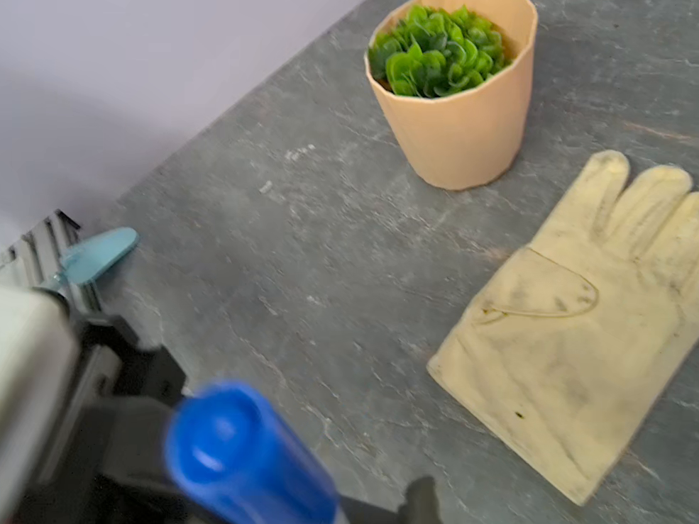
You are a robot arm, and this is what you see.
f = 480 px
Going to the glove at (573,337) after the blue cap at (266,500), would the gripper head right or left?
right
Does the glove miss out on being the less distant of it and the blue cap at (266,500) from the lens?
yes
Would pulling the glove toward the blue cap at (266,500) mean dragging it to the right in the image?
no
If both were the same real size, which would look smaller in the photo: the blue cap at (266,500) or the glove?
the glove
